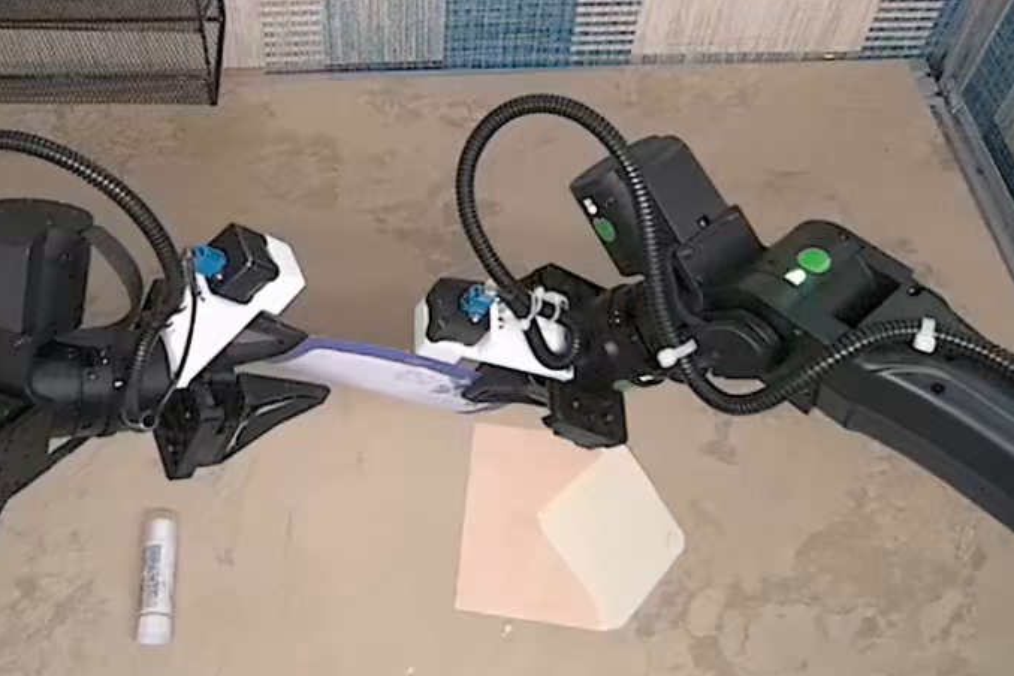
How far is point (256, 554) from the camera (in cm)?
90.6
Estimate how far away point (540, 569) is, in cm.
89.5
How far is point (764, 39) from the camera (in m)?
1.244
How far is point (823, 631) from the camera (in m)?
0.860
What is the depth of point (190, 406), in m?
0.619
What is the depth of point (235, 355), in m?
0.705
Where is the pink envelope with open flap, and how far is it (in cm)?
(570, 531), 91.2 cm
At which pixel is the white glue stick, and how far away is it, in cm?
(159, 533), 89.7 cm
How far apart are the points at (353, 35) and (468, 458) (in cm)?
49.0
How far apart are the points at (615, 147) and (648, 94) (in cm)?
68.0
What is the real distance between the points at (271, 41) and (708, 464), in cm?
61.8
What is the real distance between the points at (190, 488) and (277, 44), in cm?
50.1
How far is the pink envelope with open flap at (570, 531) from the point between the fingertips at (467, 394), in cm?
23.8
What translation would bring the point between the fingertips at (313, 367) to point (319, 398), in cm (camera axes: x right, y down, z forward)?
0.5, 1.6, -1.7
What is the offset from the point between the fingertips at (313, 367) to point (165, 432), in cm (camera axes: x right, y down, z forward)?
-8.2, 2.9, -5.6
